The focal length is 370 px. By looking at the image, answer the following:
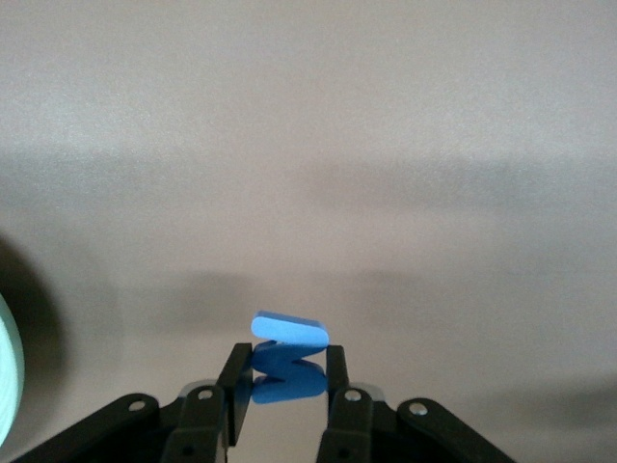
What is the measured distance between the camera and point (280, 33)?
0.211 metres

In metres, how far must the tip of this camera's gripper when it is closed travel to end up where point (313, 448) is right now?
0.138

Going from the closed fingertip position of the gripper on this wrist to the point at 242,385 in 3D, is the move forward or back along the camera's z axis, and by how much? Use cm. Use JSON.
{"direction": "back", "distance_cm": 2.7}

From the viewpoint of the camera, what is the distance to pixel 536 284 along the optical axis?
25.0 centimetres

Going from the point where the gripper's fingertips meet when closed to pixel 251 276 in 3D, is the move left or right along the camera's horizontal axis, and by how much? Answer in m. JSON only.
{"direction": "left", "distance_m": 0.028}

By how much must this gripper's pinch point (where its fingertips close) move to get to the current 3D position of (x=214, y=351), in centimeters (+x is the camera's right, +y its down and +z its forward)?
(-5.5, 1.5, 8.5)

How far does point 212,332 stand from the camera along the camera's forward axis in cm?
24.6

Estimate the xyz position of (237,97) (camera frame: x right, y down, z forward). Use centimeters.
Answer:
(-4.3, -8.0, 21.7)

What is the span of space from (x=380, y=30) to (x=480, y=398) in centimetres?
25.4

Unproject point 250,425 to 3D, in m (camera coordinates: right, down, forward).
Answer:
(-0.043, 0.134, 0.261)

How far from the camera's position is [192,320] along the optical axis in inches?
9.62

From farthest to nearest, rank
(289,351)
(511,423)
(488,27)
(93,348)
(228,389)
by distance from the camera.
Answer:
1. (511,423)
2. (93,348)
3. (488,27)
4. (289,351)
5. (228,389)

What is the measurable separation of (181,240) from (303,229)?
76mm

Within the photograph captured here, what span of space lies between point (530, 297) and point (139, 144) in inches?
10.64

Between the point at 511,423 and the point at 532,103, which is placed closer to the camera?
the point at 532,103

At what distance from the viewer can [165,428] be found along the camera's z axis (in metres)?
0.107

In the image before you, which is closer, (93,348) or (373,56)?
(373,56)

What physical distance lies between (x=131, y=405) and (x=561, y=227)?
0.853ft

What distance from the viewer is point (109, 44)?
0.685 ft

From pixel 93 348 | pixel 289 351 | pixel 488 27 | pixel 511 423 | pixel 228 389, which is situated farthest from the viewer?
pixel 511 423

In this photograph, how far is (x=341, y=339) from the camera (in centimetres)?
25.2

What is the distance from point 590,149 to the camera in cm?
23.2

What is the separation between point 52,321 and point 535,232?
1.049ft

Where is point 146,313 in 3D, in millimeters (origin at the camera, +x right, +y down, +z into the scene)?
(-108, 51, 242)

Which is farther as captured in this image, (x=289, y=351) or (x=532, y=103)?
(x=532, y=103)

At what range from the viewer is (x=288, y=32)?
211 millimetres

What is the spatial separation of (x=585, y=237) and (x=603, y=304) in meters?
0.051
